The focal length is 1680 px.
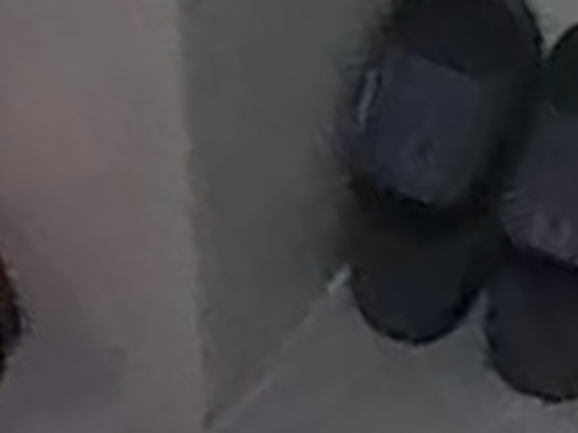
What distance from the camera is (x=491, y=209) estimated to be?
40.42 inches

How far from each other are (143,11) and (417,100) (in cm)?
17.0

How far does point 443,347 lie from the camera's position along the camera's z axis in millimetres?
1086

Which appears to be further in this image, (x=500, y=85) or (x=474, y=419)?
(x=474, y=419)

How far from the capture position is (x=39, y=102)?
1.041 metres

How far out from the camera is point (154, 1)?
3.223 ft

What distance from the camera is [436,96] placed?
3.288 ft

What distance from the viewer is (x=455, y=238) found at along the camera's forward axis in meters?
1.046

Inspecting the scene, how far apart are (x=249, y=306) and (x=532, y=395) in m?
0.193

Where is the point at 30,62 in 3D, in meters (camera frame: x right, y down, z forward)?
(-0.154, -0.092, 1.019)

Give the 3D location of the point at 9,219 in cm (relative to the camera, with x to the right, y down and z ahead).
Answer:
(-17.8, 0.2, 109.7)

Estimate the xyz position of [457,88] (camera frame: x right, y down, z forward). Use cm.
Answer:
(10.1, -7.7, 100.0)

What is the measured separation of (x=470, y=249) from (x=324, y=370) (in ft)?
0.449

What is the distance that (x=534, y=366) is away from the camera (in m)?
1.074

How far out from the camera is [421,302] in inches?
42.41

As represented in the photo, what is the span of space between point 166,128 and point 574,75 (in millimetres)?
253

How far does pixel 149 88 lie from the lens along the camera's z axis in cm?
102.7

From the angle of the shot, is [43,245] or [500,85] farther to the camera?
[43,245]

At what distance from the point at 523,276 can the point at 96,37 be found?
0.301 meters

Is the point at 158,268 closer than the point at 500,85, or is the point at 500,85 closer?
the point at 500,85

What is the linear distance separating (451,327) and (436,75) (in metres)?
0.177
